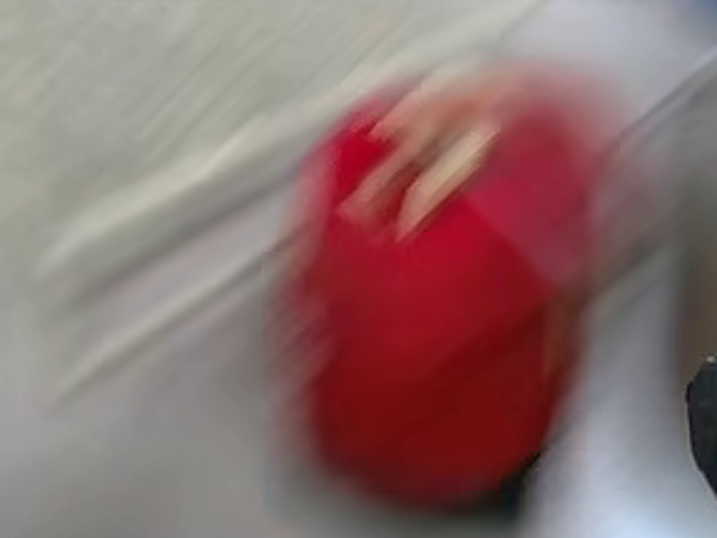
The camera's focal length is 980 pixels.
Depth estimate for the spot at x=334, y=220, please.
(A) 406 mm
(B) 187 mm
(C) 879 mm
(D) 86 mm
(B) 187 mm
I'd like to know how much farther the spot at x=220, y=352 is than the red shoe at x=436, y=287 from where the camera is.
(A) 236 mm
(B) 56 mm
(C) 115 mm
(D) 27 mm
(B) 56 mm
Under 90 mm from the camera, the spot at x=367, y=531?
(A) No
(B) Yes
(A) No
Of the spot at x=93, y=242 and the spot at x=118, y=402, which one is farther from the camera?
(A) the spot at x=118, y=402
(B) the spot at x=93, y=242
(B) the spot at x=93, y=242
